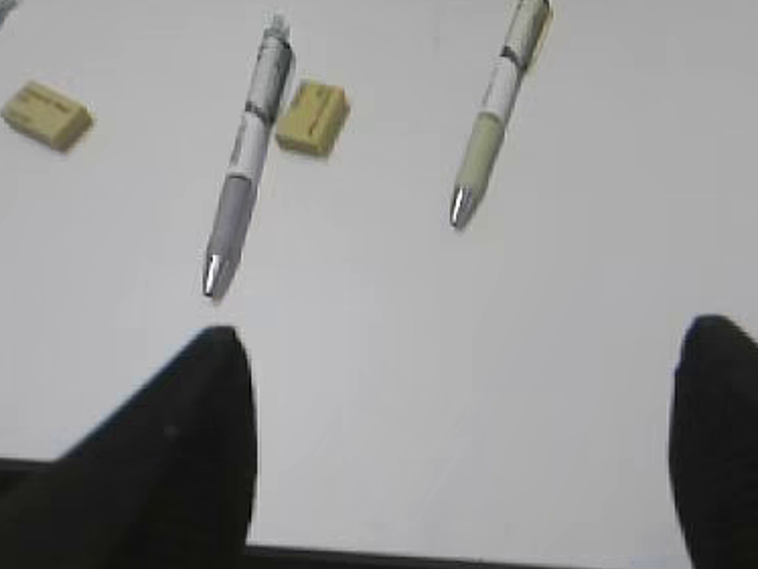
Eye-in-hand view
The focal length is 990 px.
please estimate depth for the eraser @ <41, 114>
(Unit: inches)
17
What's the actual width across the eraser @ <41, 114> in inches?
1
